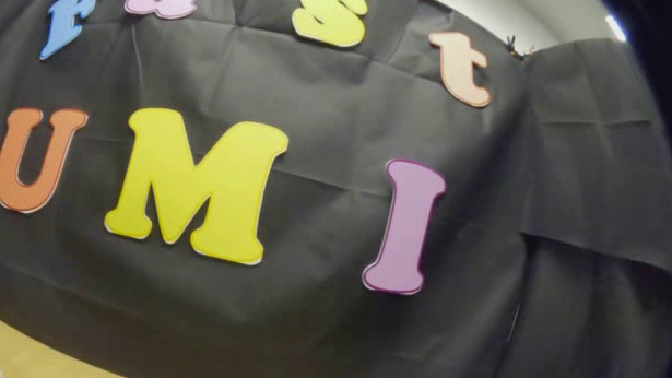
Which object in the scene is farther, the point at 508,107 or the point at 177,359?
the point at 508,107

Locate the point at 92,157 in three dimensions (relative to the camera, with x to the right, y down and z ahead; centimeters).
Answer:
(-51.9, -11.4, 66.4)

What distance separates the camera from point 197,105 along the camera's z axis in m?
0.725

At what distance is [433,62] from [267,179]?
56.5cm

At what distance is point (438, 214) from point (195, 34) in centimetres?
73.1

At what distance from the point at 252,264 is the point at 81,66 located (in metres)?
0.720

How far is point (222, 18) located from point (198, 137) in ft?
1.222

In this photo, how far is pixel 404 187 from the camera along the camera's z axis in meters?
0.779

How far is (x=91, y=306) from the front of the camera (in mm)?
610

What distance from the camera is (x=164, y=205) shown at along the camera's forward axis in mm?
672

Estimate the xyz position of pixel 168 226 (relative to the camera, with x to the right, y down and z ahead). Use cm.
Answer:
(-33.5, 7.5, 66.8)

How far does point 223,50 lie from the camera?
0.759m

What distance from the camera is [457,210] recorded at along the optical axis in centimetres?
82.3

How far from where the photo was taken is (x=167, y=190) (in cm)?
67.9

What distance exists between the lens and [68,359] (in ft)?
1.829

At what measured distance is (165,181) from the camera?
0.681m

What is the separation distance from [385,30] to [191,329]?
94.7 cm

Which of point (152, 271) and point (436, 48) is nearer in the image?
point (152, 271)

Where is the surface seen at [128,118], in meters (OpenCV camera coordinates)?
(-0.434, -0.206, 0.691)

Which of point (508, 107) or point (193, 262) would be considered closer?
point (193, 262)

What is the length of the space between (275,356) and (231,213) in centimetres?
35.9
